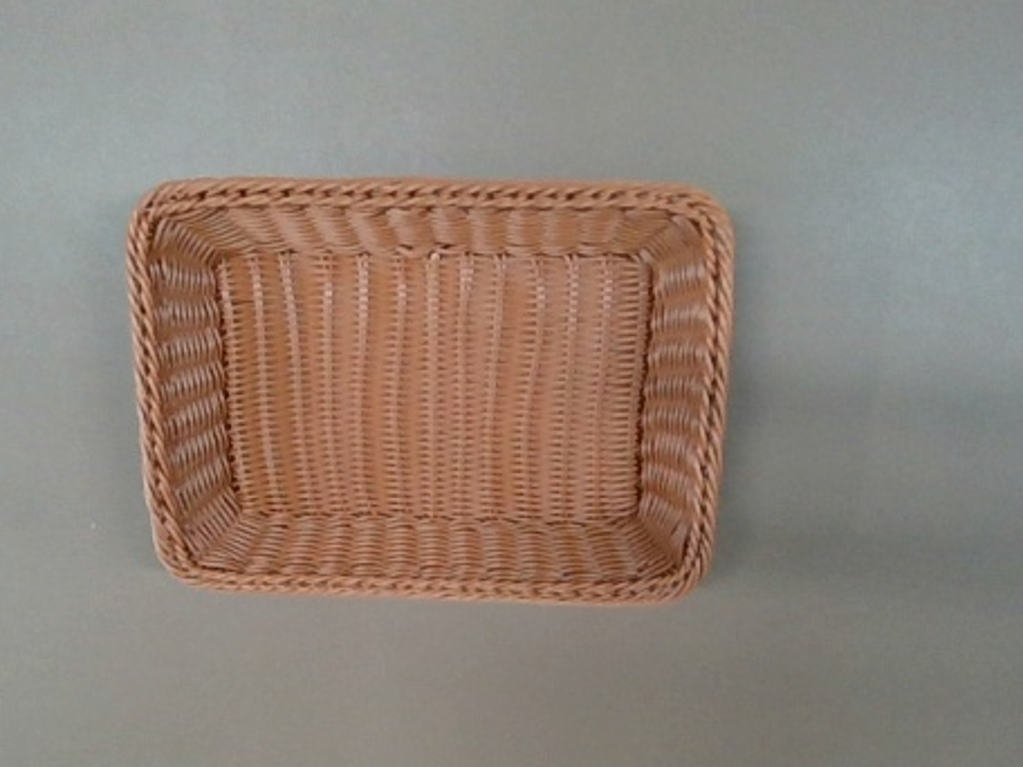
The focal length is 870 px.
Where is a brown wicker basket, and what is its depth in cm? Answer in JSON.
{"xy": [420, 386], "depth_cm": 56.9}
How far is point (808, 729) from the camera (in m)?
0.623
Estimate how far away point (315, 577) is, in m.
0.548
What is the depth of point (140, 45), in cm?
52.9
